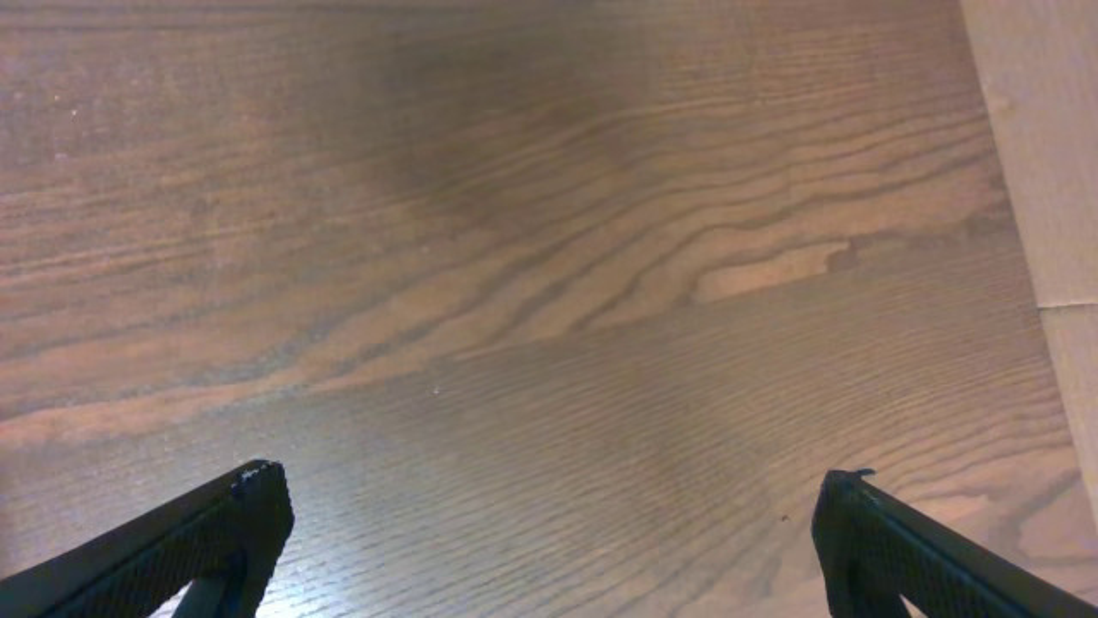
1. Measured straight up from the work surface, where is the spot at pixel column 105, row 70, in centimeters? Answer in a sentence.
Its height is 0.0 cm.
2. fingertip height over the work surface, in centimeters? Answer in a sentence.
I'd estimate 20.7 cm.
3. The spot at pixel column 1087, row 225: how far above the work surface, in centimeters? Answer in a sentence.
Its height is 3.3 cm.
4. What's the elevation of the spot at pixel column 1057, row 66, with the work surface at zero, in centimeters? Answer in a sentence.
It's 3.8 cm up.
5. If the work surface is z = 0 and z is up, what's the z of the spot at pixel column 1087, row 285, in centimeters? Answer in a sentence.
Its height is 2.5 cm.
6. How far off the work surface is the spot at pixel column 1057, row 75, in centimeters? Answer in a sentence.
It's 3.7 cm up.
